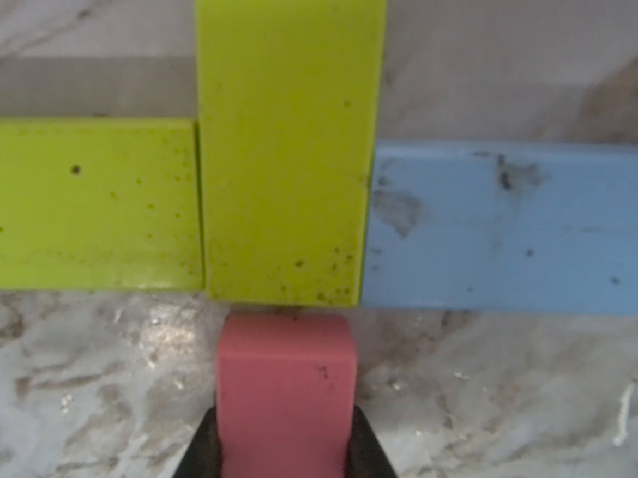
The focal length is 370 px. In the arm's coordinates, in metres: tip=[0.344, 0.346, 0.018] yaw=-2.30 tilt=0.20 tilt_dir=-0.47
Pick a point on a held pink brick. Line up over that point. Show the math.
Held pink brick: pixel (284, 393)
Going straight down, the gripper lands at: (287, 427)
Gap right in the picture ≈ 0.001 m
Gap up in the picture ≈ 0.023 m
Picture right, in the arm's axes = (cos(yaw), sin(yaw)) = (cos(-2.30), sin(-2.30)) = (-0.666, -0.746)
Picture up, in the arm's axes = (-sin(yaw), cos(yaw)) = (0.746, -0.666)
Move = gap right × picture right + gap up × picture up = 0.001 × (-0.666, -0.746) + 0.023 × (0.746, -0.666) = (0.016, -0.016) m
New position = tip + move = (0.344, 0.346) + (0.016, -0.016) = (0.360, 0.330) m
Length of the move = √(0.016² + (-0.016)²) = 0.023 m
Lined up before the move (within 0.02 m)? 0.023 ≥ 0.02, so no
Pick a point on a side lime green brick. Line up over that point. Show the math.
Side lime green brick: pixel (35, 205)
Going straight down, the gripper lands at: (287, 427)
Gap right in the picture ≈ -0.044 m
Gap up in the picture ≈ 0.058 m
Picture right, in the arm's axes = (cos(yaw), sin(yaw)) = (cos(-2.30), sin(-2.30)) = (-0.666, -0.746)
Picture up, in the arm's axes = (-sin(yaw), cos(yaw)) = (0.746, -0.666)
Move = gap right × picture right + gap up × picture up = -0.044 × (-0.666, -0.746) + 0.058 × (0.746, -0.666) = (0.073, -0.006) m
New position = tip + move = (0.344, 0.346) + (0.073, -0.006) = (0.417, 0.340) m
Length of the move = √(0.073² + (-0.006)²) = 0.073 m
Lined up before the move (within 0.02 m)? 0.073 ≥ 0.02, so no
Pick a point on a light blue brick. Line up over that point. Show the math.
Light blue brick: pixel (539, 227)
Going straight down, the gripper lands at: (287, 427)
Gap right in the picture ≈ 0.046 m
Gap up in the picture ≈ 0.056 m
Picture right, in the arm's axes = (cos(yaw), sin(yaw)) = (cos(-2.30), sin(-2.30)) = (-0.666, -0.746)
Picture up, in the arm's axes = (-sin(yaw), cos(yaw)) = (0.746, -0.666)
Move = gap right × picture right + gap up × picture up = 0.046 × (-0.666, -0.746) + 0.056 × (0.746, -0.666) = (0.011, -0.072) m
New position = tip + move = (0.344, 0.346) + (0.011, -0.072) = (0.355, 0.274) m
Length of the move = √(0.011² + (-0.072)²) = 0.073 m
Lined up before the move (within 0.02 m)? 0.073 ≥ 0.02, so no
